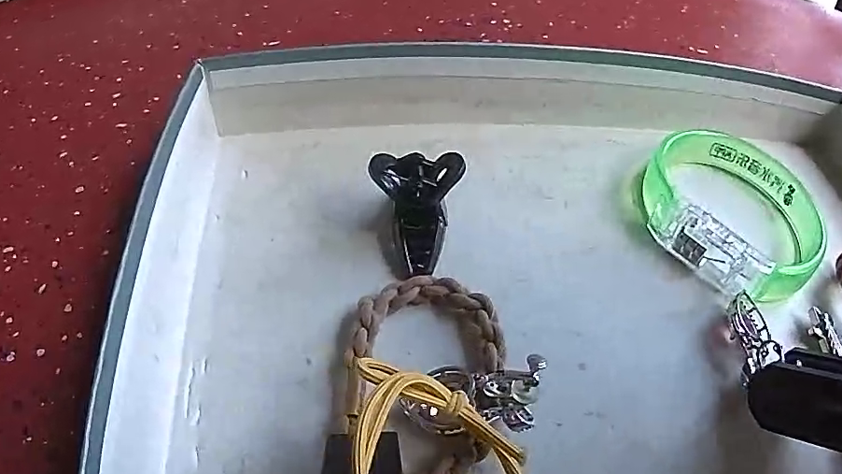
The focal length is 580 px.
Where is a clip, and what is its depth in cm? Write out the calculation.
Pixel: (413, 183)
Edges: (416, 152), (422, 274)
Apparent size = sqrt((422 - 416)^2 + (274 - 152)^2) = 122 px
Physical size: about 3.5 cm
Depth = focal length * physical size / apparent size = 580 * 3.5 / 122 = 16.6 cm
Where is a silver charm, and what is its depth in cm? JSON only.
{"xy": [507, 395], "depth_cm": 13.8}
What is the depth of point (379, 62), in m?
0.190
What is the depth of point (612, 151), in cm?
20.1
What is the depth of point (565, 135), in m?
0.206
